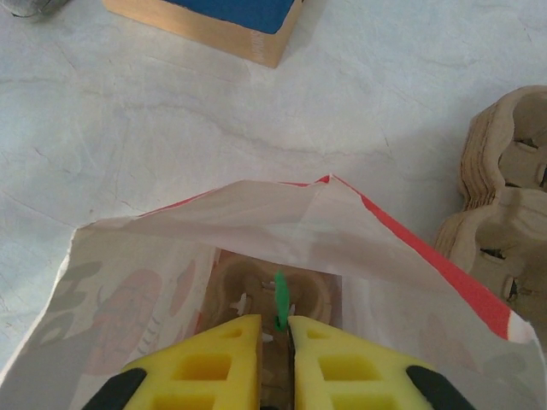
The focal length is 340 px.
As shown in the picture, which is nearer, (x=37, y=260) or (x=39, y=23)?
(x=37, y=260)

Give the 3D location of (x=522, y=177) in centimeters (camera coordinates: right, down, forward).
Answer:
(23.0, -2.6, 30.2)

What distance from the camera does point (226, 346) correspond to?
0.072 m

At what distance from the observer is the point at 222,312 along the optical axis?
28.9 centimetres

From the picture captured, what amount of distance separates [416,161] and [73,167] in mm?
356

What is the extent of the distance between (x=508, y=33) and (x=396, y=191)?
0.740ft

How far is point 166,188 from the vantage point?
343 mm

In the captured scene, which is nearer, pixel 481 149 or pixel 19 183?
pixel 481 149

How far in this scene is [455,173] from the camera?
0.344m

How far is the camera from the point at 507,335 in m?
0.069

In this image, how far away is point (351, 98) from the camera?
35.8 centimetres

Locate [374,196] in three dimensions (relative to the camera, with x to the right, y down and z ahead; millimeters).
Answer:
(107, -9, 340)

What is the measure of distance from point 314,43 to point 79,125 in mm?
269

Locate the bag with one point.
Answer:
[283, 205]

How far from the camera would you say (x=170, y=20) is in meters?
0.346

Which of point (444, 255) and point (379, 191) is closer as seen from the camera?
point (444, 255)

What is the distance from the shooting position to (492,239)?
0.885ft

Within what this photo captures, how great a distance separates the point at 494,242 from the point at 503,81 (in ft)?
0.653
